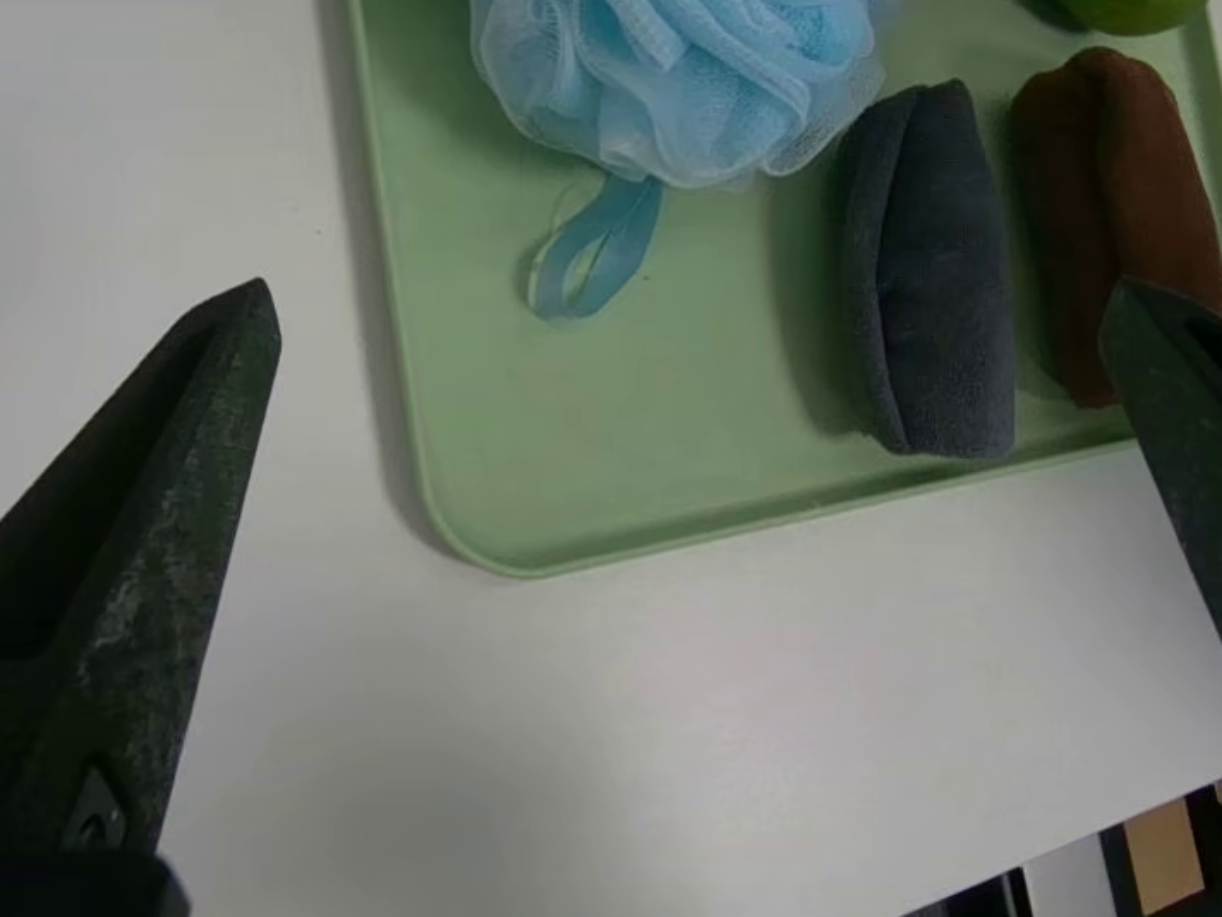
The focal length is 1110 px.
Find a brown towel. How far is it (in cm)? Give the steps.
Position in the image: (1107, 179)
Endpoints: (1031, 241), (1208, 203)
Size in pixels = √((1208 − 1031)² + (241 − 203)²) = 181 px
Actual size ≈ 6.2 cm
Distance = focal length × actual size / size in pixels = 1110 × 6.2 / 181 = 38.0 cm
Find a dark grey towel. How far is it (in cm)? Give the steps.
Position in the image: (924, 222)
Endpoints: (911, 90), (941, 454)
Size in pixels = √((941 − 911)² + (454 − 90)²) = 365 px
Actual size ≈ 12.0 cm
Distance = focal length × actual size / size in pixels = 1110 × 12.0 / 365 = 36.5 cm
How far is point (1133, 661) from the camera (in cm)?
42.8
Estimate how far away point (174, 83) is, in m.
0.312
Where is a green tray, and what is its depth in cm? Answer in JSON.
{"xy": [635, 431], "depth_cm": 35.5}
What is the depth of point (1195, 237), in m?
0.395
